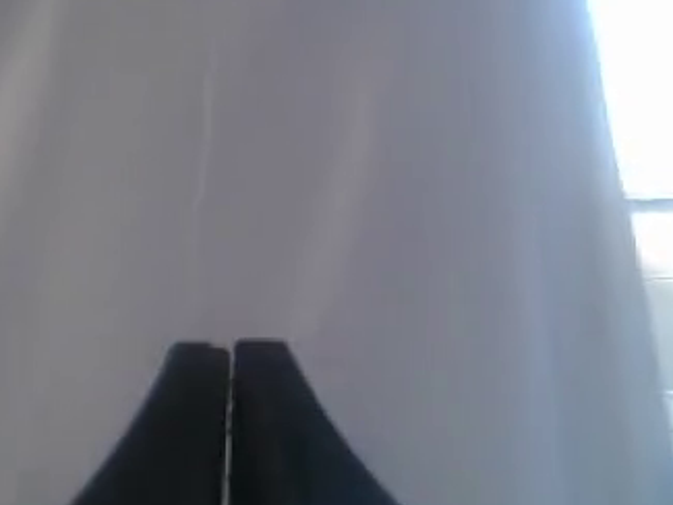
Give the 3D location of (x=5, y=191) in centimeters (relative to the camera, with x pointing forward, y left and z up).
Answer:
(75.1, 25.0, 4.5)

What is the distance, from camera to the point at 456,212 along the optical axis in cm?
90.6

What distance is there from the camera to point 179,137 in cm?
81.4

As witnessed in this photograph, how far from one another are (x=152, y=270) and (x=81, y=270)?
56mm

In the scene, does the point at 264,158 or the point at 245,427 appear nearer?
the point at 245,427

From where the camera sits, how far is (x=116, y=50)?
2.612 feet

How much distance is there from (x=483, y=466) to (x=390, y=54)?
0.355m

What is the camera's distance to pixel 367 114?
0.880 metres

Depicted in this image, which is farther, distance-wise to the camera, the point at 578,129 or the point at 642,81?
the point at 642,81

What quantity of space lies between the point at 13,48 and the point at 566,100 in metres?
0.497

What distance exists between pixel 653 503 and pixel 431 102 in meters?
0.390

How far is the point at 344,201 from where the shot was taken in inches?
33.92

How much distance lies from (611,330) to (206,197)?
384 mm

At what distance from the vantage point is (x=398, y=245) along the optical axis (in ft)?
2.904

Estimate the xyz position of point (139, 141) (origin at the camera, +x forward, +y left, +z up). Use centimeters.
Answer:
(79.9, 15.6, 8.7)

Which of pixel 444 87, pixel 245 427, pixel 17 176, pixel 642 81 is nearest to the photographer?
pixel 245 427

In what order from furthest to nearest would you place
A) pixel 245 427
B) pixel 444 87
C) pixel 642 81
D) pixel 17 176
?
pixel 642 81
pixel 444 87
pixel 17 176
pixel 245 427

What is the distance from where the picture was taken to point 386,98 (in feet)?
2.918

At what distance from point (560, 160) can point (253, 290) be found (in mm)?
317

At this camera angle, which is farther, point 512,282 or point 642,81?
point 642,81

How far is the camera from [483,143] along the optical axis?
0.926 m

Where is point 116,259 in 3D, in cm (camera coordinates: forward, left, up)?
(79.2, 17.1, -0.7)

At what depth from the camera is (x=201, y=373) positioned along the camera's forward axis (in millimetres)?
109
